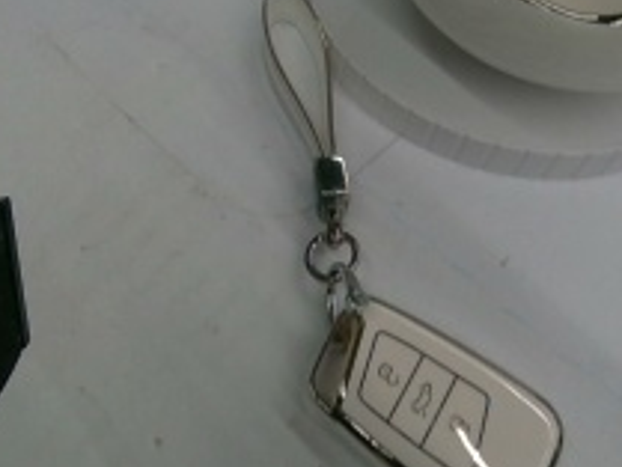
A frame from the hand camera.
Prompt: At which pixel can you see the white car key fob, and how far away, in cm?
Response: <438, 411>, 17.2 cm

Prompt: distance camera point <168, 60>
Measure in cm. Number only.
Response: 23.3

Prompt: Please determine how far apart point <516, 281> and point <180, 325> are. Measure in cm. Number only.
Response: 10.5

